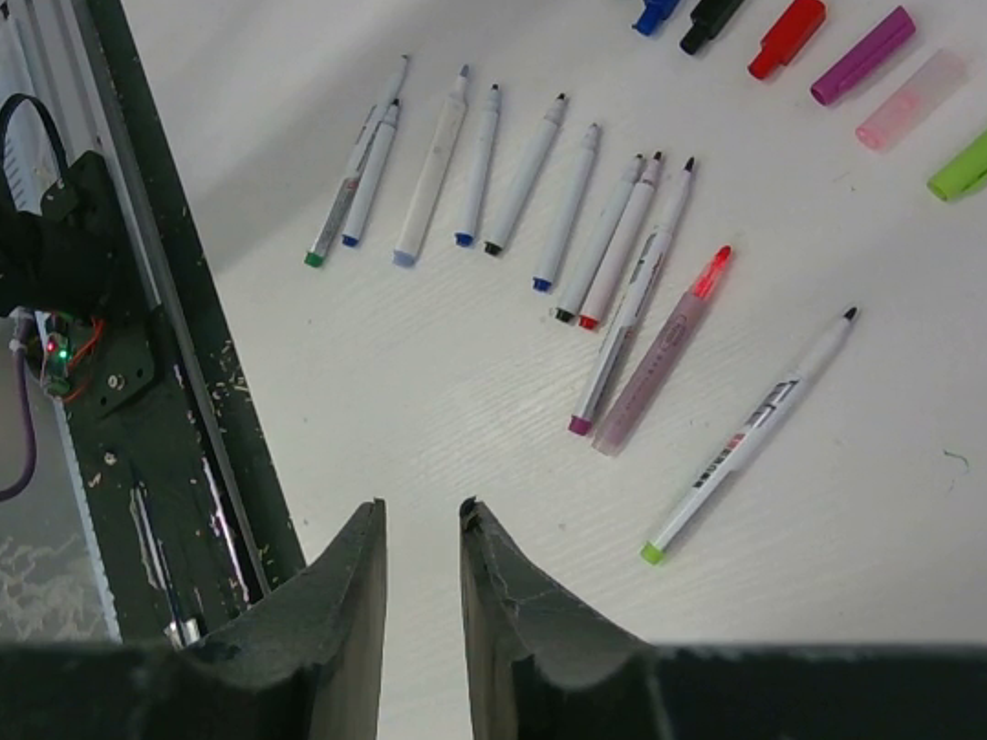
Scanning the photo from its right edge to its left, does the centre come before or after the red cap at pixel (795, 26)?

after

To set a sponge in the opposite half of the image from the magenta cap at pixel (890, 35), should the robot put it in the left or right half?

left

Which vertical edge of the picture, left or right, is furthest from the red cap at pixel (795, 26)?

left

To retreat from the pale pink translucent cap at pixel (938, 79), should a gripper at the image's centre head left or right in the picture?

left

